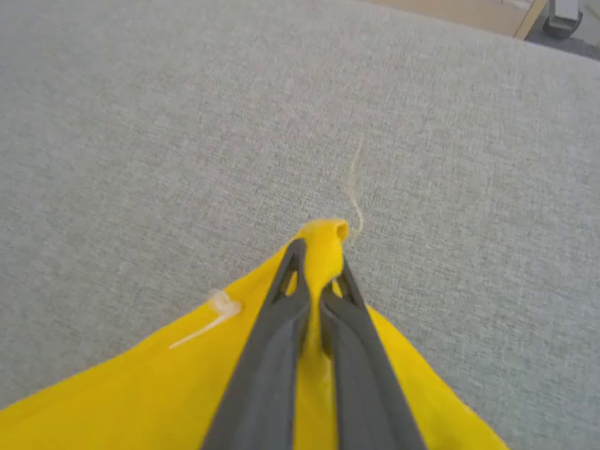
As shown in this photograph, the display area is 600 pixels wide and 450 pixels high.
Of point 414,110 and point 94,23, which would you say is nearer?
point 414,110

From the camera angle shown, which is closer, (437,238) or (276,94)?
(437,238)

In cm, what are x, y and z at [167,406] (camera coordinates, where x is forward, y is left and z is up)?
(11.7, 4.2, -5.9)

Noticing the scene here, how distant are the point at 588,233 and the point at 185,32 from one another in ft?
0.71

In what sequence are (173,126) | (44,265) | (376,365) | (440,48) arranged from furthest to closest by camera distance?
(440,48)
(173,126)
(44,265)
(376,365)

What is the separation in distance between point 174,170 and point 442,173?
116 millimetres

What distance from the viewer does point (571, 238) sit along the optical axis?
14.4 cm

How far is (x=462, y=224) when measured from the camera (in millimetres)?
146

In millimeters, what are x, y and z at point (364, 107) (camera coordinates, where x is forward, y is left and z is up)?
(172, -31, 56)

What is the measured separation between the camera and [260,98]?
174mm

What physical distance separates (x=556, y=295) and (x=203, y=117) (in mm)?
165

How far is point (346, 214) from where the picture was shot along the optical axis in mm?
148

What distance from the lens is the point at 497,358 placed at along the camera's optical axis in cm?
12.6

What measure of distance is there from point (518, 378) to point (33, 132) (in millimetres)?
227

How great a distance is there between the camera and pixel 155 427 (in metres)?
0.11

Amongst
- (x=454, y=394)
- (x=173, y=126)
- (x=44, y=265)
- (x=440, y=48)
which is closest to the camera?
(x=454, y=394)

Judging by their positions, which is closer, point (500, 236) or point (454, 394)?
point (454, 394)

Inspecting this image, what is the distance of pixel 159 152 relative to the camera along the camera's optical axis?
0.527ft

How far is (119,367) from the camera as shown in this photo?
0.404 feet

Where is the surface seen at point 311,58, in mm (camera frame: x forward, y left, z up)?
(186, -6, 87)

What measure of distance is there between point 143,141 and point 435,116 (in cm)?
13.7

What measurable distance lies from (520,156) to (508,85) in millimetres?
45

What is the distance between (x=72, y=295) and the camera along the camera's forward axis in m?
0.14
